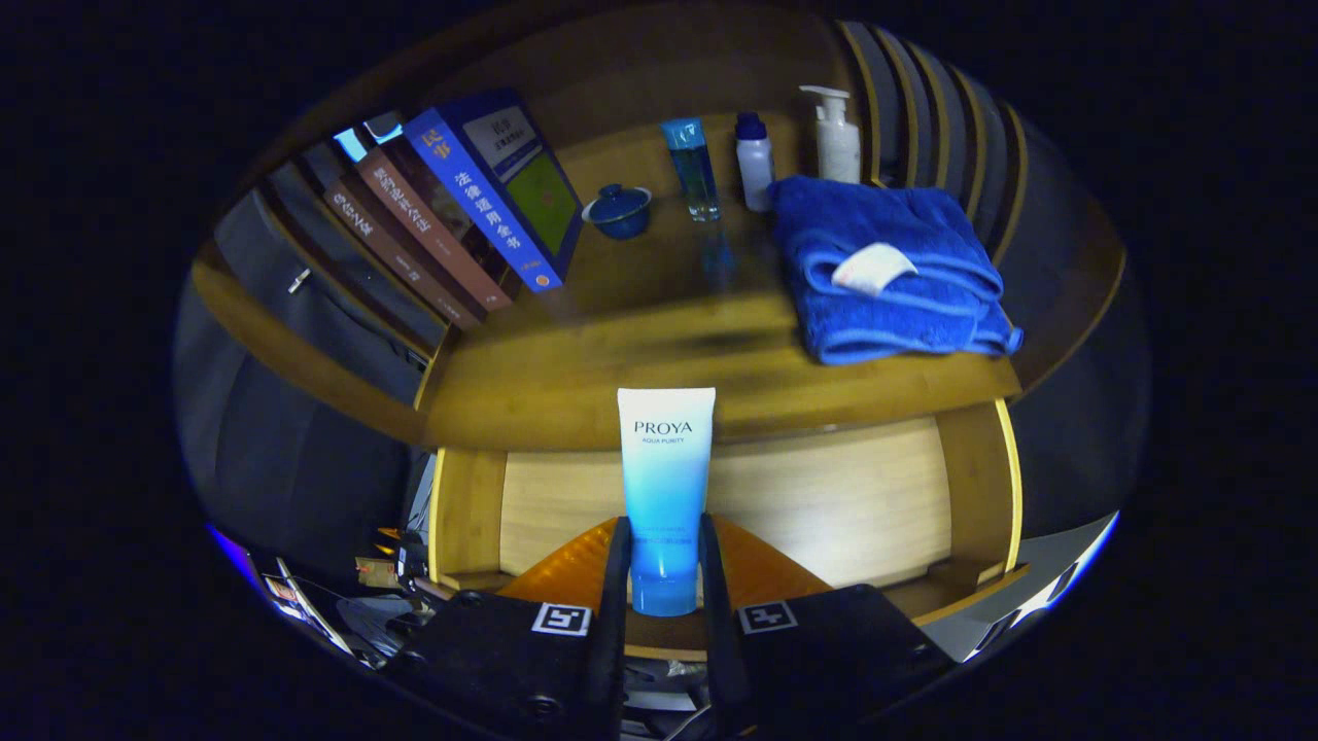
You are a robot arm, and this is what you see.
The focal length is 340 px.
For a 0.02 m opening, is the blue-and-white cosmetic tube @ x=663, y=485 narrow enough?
no
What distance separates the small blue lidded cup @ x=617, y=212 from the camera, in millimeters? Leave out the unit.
287
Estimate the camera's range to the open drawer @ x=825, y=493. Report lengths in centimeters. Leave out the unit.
25.4
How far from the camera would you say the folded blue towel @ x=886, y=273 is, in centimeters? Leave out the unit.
14.8
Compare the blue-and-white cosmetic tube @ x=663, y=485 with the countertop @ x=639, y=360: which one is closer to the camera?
blue-and-white cosmetic tube
